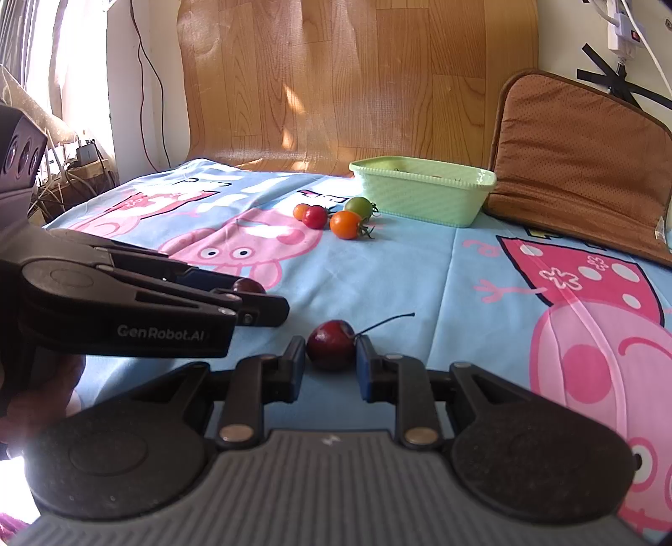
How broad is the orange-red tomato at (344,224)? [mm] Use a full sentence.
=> In reality, the orange-red tomato at (344,224) is 29 mm wide.
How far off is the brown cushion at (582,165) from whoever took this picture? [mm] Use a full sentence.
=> The brown cushion at (582,165) sits 363 mm from the camera.
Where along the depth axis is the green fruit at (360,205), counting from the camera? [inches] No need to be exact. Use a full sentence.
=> Along the camera's viewing axis, the green fruit at (360,205) is 13 in out.
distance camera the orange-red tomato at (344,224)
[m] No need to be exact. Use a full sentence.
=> The camera sees the orange-red tomato at (344,224) at a depth of 0.29 m.
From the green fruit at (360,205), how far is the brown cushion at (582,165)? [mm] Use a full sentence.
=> The real-world distance between the green fruit at (360,205) and the brown cushion at (582,165) is approximately 395 mm.
